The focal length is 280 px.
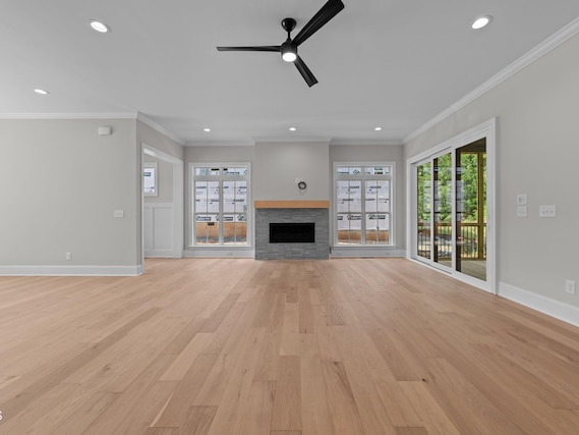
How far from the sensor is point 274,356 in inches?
78.1

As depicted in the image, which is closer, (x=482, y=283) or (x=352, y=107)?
(x=482, y=283)

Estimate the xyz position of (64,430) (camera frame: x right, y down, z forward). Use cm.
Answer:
(-103, 97, 131)

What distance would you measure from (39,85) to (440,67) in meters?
5.12

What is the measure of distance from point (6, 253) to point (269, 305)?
4.90m

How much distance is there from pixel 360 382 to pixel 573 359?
1.55 metres

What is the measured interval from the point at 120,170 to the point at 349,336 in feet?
15.0

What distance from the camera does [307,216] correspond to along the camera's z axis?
6583 mm

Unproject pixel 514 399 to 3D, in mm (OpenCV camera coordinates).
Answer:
(1210, 980, 1492)

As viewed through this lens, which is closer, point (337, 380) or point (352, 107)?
point (337, 380)

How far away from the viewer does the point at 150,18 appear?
2465 mm

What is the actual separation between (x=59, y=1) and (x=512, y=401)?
4129 mm

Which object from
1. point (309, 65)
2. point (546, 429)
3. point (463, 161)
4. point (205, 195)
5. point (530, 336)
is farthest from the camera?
point (205, 195)

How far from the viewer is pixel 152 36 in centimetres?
271

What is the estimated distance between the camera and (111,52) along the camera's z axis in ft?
9.82

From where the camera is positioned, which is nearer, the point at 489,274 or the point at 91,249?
the point at 489,274

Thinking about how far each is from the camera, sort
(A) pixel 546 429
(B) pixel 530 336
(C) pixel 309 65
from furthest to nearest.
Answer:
(C) pixel 309 65, (B) pixel 530 336, (A) pixel 546 429

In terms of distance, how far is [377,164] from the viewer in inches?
270

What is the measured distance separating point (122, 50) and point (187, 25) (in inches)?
35.6

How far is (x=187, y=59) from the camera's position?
10.3ft

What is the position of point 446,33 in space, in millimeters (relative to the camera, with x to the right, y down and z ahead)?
(1479, -1735, 2628)

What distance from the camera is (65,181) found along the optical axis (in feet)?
15.9

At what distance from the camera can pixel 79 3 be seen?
7.52 ft
